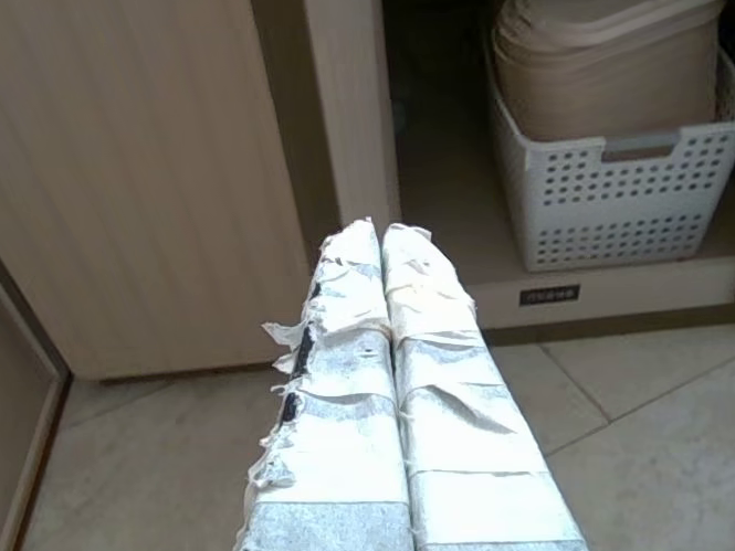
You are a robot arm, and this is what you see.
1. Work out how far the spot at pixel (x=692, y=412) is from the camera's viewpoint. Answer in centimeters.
approximately 84.8 cm
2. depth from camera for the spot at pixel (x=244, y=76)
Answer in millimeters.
approximately 624 mm
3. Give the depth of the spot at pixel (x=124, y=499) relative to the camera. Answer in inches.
approximately 32.2 in
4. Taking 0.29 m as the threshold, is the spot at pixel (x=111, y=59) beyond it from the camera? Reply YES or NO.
YES
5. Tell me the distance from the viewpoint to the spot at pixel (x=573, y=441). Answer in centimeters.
approximately 83.6 cm
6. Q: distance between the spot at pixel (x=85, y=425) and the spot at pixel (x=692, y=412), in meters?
approximately 0.744 m
